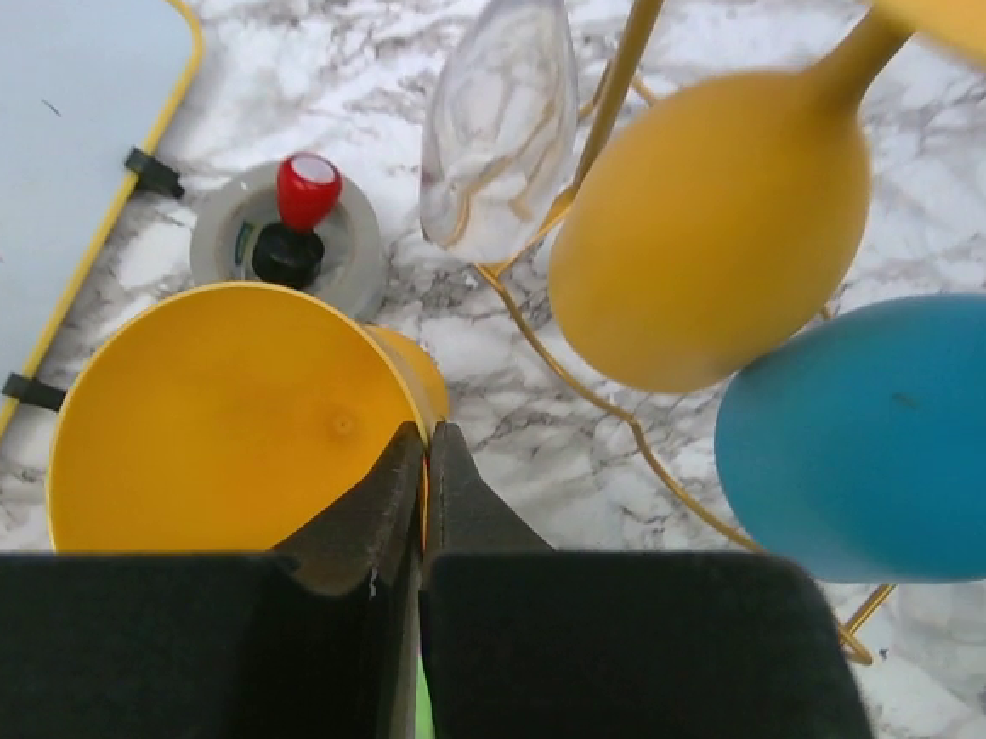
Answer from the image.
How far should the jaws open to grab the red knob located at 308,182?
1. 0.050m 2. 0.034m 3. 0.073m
2. 0.034m
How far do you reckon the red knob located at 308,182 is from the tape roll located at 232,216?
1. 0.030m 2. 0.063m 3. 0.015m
2. 0.063m
